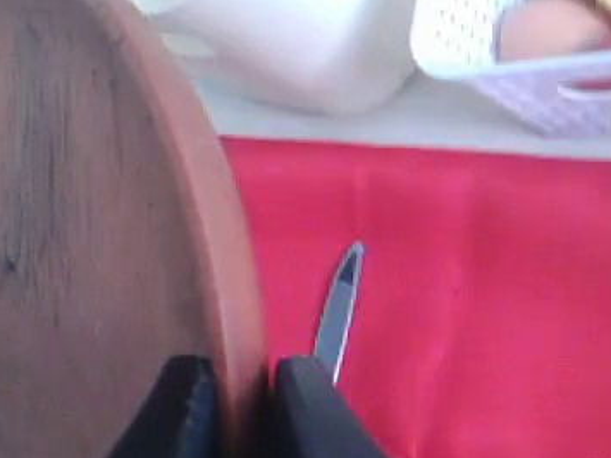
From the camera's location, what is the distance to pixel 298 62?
38.4 cm

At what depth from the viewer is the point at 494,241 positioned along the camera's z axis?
1.224 feet

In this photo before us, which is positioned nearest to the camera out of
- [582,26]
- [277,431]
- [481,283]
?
[277,431]

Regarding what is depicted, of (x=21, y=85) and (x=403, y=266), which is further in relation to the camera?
(x=403, y=266)

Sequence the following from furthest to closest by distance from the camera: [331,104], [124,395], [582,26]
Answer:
[331,104]
[582,26]
[124,395]

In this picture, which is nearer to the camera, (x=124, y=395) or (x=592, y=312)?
(x=124, y=395)

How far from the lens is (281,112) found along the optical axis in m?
0.474

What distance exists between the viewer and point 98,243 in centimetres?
15.5

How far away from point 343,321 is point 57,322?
0.249 meters

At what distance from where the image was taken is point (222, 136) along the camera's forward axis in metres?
0.486

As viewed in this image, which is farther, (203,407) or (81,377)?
(81,377)

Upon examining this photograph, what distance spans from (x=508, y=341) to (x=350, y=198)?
0.106m

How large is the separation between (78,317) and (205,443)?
0.077m

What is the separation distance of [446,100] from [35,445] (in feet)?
0.933

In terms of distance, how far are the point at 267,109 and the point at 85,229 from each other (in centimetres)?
33.1

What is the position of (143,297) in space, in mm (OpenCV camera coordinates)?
(-28, 12, 145)

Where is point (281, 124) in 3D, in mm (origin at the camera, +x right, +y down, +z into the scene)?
(-13, -58, 472)

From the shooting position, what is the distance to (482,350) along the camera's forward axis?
0.366 meters

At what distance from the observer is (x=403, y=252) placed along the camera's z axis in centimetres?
39.9

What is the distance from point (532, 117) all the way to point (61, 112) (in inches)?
9.41

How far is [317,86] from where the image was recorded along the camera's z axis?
40.8cm

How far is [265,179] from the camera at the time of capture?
0.458 m

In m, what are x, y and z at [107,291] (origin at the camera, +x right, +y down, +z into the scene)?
(-0.036, 0.012, 0.154)
